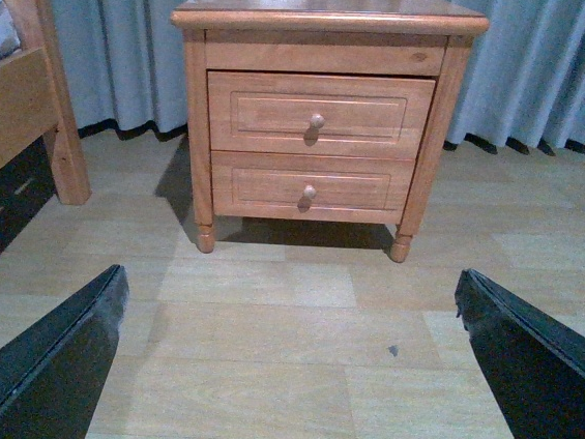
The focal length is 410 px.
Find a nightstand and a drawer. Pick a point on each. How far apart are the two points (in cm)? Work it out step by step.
Nightstand: at (323, 91), depth ≈ 66.4 cm
Drawer: at (328, 115), depth ≈ 68.5 cm
Offset in the image plane ≈ 3.6 cm
Depth offset = 68.5 − 66.4 = 2.1 cm
Distance = √(offset in the image plane² + depth offset²) = √(3.6² + 2.1²) = 4.2 cm
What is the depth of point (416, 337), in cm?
71.1
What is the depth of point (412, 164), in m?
0.719
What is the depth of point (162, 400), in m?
0.616
